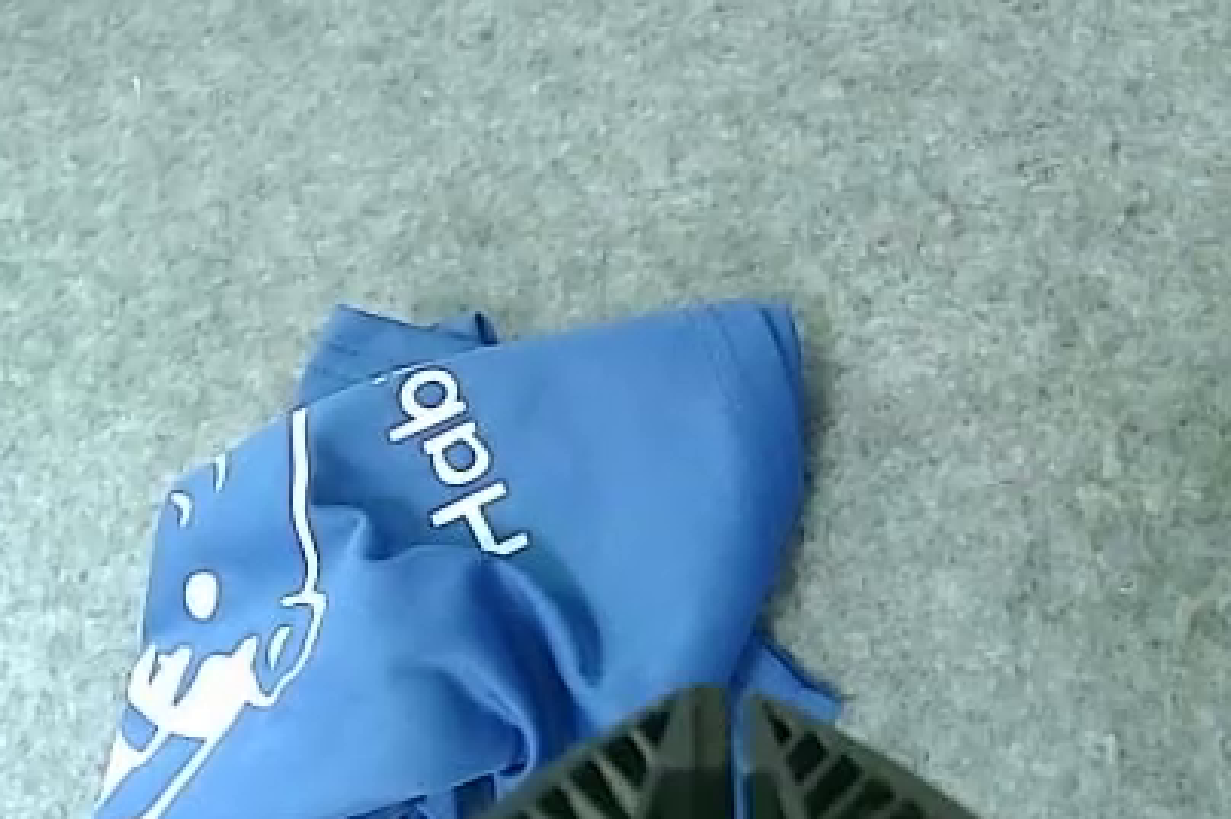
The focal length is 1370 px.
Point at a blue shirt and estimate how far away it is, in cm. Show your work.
Pixel: (489, 540)
Edges: (105, 776), (802, 394)
Size in pixels = √((802 - 105)² + (776 - 394)²) = 795 px
Physical size ≈ 19.6 cm
Depth = focal length × physical size / size in pixels = 1370 × 19.6 / 795 = 33.8 cm
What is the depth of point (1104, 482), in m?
0.33
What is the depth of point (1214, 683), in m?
0.31
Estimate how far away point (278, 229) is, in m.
0.40
